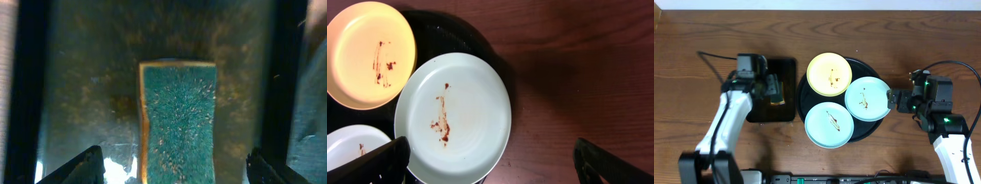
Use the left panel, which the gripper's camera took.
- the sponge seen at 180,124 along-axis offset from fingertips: 52 mm
